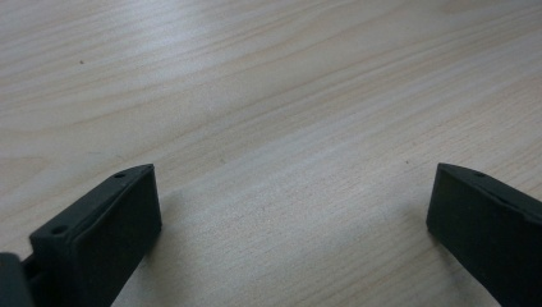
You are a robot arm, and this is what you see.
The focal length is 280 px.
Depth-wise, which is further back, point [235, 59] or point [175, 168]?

Point [235, 59] is farther.

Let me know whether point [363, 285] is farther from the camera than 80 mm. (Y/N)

Y.

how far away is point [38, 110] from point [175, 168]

It's about 84 mm.

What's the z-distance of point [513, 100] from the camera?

Roughly 156 mm.

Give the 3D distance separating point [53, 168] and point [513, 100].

Close to 245 mm.

